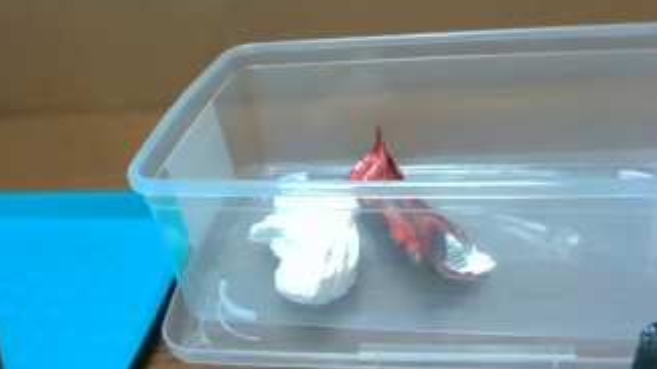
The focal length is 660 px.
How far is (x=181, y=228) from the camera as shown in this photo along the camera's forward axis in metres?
0.331

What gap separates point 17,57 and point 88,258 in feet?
1.011

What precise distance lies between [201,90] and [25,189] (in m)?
0.229

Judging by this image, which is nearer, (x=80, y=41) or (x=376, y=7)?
(x=376, y=7)

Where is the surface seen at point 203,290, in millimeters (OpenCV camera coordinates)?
(-69, 58, 369)

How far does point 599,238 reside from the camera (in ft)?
0.971

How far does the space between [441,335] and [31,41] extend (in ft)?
1.649

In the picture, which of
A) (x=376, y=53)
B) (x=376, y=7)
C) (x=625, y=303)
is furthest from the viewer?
(x=376, y=7)

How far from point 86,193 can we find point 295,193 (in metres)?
0.252

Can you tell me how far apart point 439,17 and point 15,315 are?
1.352ft

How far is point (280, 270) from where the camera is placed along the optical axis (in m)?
0.346

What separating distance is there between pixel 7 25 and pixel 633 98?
56.1cm

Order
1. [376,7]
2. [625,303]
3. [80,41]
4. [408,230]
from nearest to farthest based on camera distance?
1. [408,230]
2. [625,303]
3. [376,7]
4. [80,41]

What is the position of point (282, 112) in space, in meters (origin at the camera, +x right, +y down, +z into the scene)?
(-0.033, -0.053, 0.474)

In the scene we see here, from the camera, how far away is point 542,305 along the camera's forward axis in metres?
0.333

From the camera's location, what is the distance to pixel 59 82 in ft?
2.149

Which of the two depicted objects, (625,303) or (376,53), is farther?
(376,53)

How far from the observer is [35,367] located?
36.4 cm

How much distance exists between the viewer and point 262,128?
48.3 cm

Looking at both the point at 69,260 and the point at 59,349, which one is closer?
the point at 59,349

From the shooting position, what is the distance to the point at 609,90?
43.2 centimetres

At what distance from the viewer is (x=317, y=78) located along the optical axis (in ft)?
1.493

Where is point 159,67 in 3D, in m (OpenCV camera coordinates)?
(-0.167, -0.115, 0.637)
